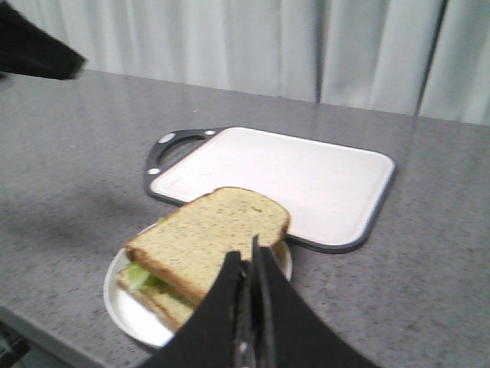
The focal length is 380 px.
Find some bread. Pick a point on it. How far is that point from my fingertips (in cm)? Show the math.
Where the fingertips would meet: pixel (252, 278), depth: about 11.7 cm
Bread: pixel (184, 248), depth: about 34.5 cm
Forward = object depth - fingertip depth = 34.5 - 11.7 = 22.8 cm
Right of the fingertips: about -5.6 cm
Down from the fingertips: about 3.5 cm
Straight-line distance = sqrt(forward^2 + right^2 + down^2) = sqrt(22.8^2 + (-5.6)^2 + 3.5^2) = 23.7 cm
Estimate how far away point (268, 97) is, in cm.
84.2
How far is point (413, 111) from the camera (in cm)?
71.9
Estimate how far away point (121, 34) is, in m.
0.981
